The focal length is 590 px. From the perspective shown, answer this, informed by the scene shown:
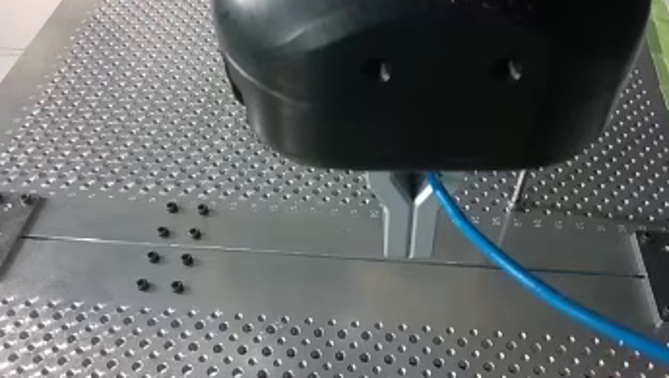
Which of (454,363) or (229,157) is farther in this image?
(229,157)

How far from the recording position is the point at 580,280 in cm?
51.8

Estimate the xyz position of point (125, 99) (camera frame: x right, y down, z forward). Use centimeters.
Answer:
(-24.1, -10.2, 70.2)

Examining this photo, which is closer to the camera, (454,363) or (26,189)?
(454,363)

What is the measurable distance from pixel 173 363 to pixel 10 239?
212 millimetres

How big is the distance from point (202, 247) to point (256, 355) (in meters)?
0.127

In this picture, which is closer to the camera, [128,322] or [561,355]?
[561,355]

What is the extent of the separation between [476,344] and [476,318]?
0.079ft

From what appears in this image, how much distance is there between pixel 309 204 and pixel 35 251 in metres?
0.253

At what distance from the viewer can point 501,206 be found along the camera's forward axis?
58.0cm

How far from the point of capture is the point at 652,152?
2.055ft

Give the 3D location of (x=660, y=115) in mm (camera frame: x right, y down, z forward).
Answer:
(375, -85, 667)

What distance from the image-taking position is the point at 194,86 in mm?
719

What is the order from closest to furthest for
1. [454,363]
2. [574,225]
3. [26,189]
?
1. [454,363]
2. [574,225]
3. [26,189]

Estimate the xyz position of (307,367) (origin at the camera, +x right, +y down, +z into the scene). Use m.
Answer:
(-0.022, 0.143, 0.468)

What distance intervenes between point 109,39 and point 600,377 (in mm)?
689

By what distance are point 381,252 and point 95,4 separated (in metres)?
0.566

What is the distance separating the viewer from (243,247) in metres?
0.553

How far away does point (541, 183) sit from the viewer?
0.601m

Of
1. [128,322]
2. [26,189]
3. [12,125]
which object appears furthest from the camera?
[12,125]

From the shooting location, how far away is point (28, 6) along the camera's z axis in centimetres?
181.3

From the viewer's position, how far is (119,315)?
506 mm

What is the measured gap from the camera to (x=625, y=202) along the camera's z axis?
58.0cm
